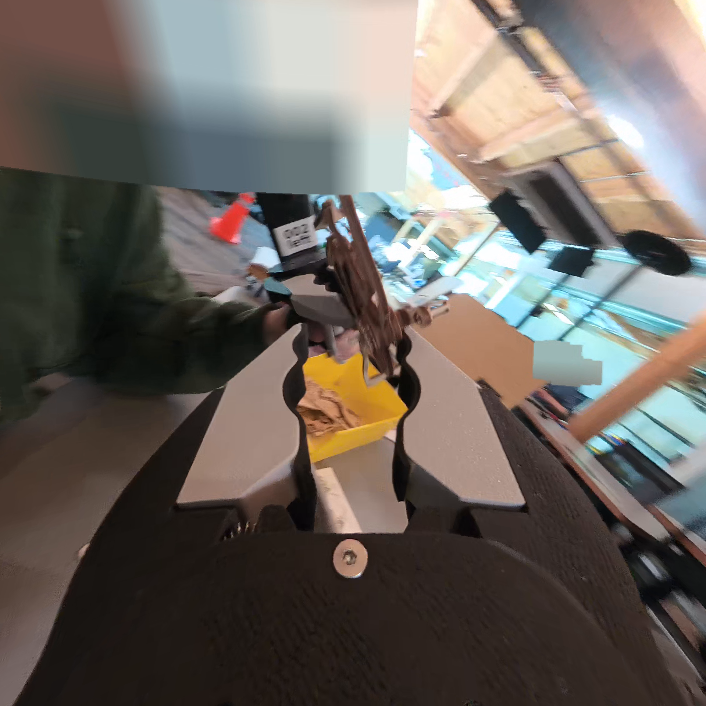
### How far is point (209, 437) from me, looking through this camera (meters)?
0.08 m

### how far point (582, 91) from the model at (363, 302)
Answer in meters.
4.54 m

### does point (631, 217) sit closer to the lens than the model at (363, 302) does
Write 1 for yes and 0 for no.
0

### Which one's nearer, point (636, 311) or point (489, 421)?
point (489, 421)

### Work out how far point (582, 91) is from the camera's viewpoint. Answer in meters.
3.02 m

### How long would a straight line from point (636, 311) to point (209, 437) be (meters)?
6.09 m

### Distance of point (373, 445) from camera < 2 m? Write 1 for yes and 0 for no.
1

